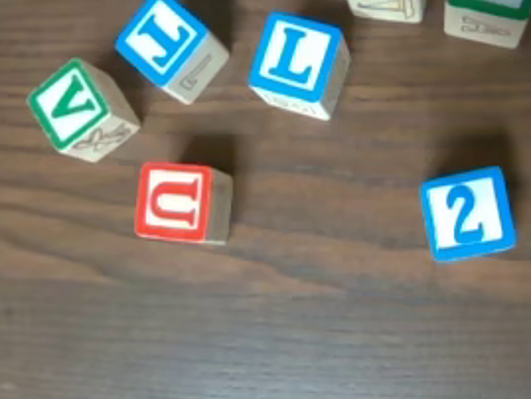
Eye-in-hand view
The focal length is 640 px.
Question: The blue-bordered cube at (166, 42) — how wide is it in reality? Reply in plain English.
Answer: Probably around 3.9 centimetres.

Question: Tell me the distance from the camera to the blue-bordered cube at (166, 42). Reply in plain English.
Answer: It's roughly 25.6 centimetres from the lens.

